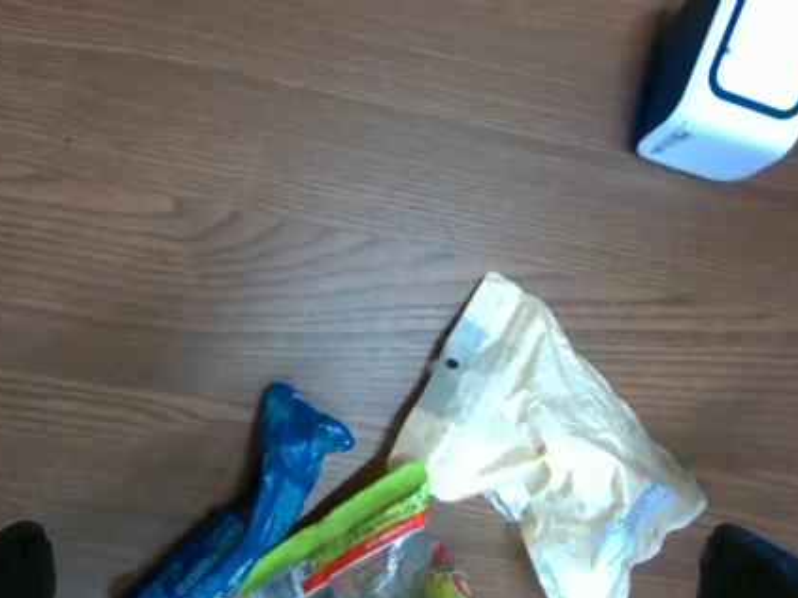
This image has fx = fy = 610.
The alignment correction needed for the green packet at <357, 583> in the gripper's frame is 5 mm left and 203 mm down.
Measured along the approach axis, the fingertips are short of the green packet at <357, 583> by 180 mm.
